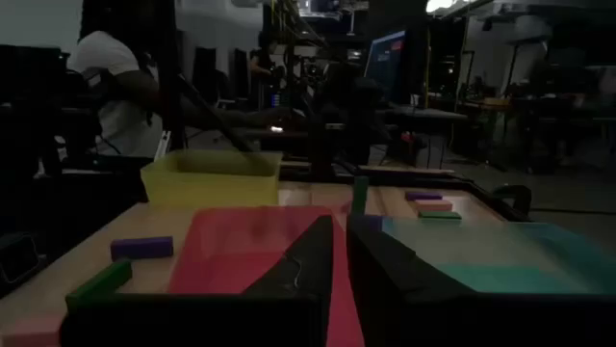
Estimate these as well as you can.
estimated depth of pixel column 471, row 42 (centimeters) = 481.3
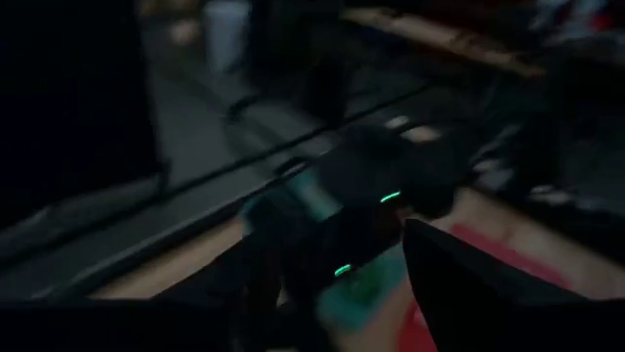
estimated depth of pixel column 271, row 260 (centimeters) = 9.2
